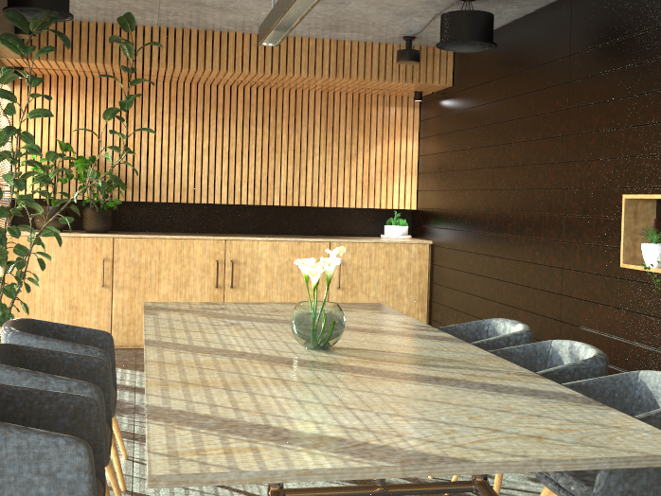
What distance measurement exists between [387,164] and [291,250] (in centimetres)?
182

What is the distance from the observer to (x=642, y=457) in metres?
2.74

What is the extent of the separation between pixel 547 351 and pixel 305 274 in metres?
1.62

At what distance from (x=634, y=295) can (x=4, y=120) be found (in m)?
6.64

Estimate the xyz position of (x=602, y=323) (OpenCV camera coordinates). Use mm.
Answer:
(2053, 566, 6377)

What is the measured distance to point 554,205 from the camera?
7125 mm

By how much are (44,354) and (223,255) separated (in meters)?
5.12

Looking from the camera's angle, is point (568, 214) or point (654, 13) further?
point (568, 214)

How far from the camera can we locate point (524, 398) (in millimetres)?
3482

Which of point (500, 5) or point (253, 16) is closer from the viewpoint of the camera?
point (500, 5)

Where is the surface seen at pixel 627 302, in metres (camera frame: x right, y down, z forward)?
(2.13, 0.39, 6.06)

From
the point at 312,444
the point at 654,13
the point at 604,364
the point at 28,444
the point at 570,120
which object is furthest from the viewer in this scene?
the point at 570,120

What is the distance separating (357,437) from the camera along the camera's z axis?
9.30 ft

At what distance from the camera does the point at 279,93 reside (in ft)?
33.4

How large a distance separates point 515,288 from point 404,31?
2890mm

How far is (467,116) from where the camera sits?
904 centimetres

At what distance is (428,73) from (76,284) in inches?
180

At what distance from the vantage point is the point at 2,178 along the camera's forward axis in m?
8.98

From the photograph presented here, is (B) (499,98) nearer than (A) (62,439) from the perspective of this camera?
No

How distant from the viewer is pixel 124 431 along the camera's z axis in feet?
20.2

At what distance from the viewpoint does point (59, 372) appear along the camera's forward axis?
4475mm

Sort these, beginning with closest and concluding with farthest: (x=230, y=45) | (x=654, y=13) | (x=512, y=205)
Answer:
(x=654, y=13) → (x=512, y=205) → (x=230, y=45)

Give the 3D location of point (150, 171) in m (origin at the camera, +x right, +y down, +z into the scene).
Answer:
(-2.14, -0.90, 9.90)
